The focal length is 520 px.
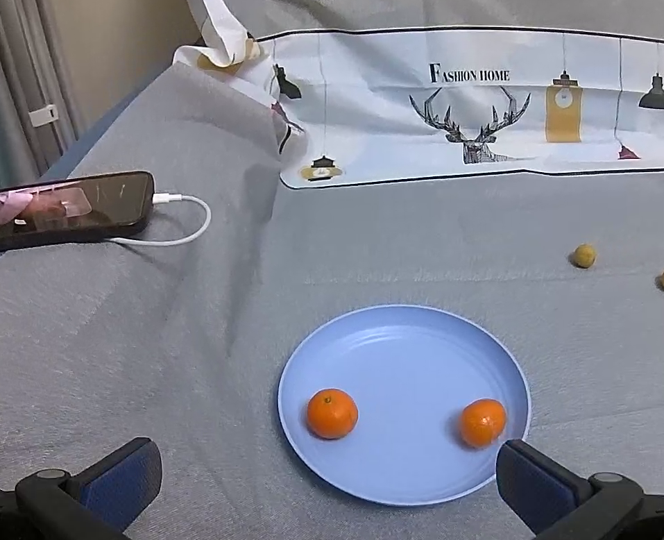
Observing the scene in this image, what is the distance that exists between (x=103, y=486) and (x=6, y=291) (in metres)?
0.25

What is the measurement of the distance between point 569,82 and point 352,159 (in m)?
0.37

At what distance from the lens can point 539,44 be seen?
69.8cm

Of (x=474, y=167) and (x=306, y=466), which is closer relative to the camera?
(x=306, y=466)

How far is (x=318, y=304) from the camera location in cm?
51.3

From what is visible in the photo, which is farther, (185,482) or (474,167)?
(474,167)

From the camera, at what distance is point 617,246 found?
0.57 meters

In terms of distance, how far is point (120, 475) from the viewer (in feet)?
0.36

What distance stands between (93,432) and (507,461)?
22.8cm

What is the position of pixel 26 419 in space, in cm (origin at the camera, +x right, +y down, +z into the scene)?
(-16.8, 7.8, 23.9)

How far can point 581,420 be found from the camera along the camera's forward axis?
391 millimetres

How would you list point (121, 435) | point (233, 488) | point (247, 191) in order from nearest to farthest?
point (121, 435) → point (233, 488) → point (247, 191)

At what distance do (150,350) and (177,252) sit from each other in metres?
0.09

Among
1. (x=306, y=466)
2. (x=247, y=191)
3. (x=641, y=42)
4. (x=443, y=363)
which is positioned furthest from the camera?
(x=641, y=42)

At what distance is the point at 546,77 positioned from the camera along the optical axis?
2.370 feet

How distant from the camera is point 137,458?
4.80 inches

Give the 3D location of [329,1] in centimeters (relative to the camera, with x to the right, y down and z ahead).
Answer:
(-0.3, -39.8, 69.0)

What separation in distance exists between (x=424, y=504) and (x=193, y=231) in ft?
0.86

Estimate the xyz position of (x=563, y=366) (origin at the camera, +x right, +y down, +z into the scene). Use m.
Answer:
(0.214, 0.086, 0.439)

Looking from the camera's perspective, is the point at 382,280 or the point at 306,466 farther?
the point at 382,280

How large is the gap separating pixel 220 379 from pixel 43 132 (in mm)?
672

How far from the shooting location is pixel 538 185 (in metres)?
0.67

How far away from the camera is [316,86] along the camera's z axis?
0.74m
